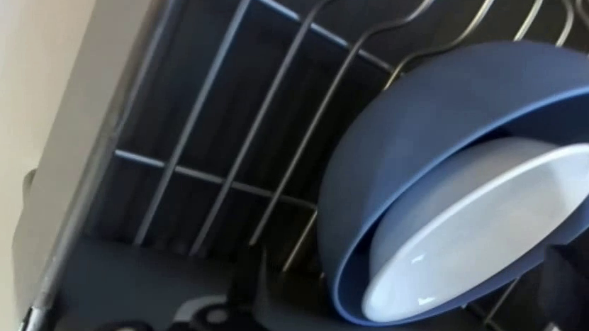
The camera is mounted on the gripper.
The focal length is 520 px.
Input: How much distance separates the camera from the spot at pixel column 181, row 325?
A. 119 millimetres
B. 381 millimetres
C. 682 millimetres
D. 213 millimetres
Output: A
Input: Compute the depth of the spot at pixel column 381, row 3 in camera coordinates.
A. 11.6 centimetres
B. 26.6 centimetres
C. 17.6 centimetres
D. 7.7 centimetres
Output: B
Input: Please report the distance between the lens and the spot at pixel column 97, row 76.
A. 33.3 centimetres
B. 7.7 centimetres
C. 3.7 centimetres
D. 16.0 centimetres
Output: D
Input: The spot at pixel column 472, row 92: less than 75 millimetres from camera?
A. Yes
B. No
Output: B
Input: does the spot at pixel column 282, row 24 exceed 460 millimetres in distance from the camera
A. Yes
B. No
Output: B
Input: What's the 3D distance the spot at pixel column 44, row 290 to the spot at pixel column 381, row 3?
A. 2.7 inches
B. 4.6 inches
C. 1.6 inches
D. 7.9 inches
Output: D
